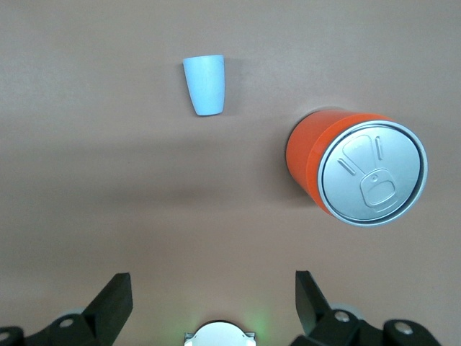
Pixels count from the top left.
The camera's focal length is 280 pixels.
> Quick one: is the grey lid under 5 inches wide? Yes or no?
no
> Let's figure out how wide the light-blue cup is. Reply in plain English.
The light-blue cup is roughly 2.7 inches across.
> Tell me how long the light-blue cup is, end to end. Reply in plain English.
The maximum extent of the light-blue cup is roughly 4.3 inches.
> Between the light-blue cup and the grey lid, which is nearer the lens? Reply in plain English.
Between the grey lid and the light-blue cup, the one that comes first in depth is the grey lid.
